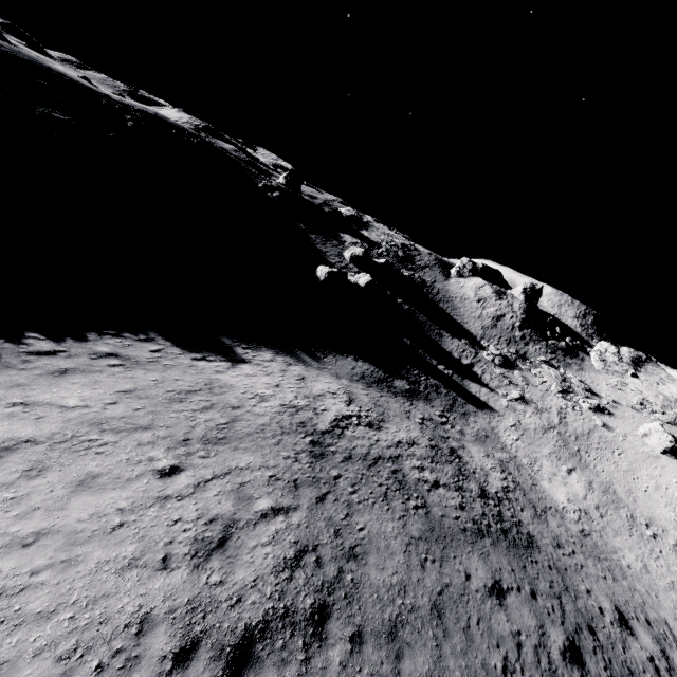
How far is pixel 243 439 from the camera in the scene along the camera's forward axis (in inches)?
512

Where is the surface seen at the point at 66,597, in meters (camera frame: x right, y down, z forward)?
(-5.44, 5.17, 6.77)

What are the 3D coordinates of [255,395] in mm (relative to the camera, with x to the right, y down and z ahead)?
(-3956, 2696, 16125)

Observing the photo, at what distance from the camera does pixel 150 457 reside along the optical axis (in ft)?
34.3

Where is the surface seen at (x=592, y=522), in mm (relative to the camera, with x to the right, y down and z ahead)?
(16781, 12106, 22328)

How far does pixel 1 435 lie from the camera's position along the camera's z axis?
913 cm

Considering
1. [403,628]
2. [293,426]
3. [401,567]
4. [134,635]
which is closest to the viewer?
[134,635]

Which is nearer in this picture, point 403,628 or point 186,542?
point 186,542

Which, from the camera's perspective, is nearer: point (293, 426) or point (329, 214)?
point (293, 426)

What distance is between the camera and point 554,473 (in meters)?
25.9

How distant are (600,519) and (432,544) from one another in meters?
17.9

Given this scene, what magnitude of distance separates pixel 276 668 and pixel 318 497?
502 cm

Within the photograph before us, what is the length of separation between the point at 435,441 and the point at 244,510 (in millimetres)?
14454

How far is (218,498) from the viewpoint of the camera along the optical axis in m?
10.2

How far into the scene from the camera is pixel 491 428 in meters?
28.4

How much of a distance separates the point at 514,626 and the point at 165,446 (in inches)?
518

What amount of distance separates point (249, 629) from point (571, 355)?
150 feet

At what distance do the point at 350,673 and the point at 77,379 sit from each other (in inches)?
481

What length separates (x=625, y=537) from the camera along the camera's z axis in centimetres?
2212

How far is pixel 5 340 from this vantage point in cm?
1208

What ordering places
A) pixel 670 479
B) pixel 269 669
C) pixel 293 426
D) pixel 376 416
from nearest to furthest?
pixel 269 669 → pixel 293 426 → pixel 376 416 → pixel 670 479

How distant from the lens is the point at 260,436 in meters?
13.6

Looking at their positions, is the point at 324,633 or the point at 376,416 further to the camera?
the point at 376,416
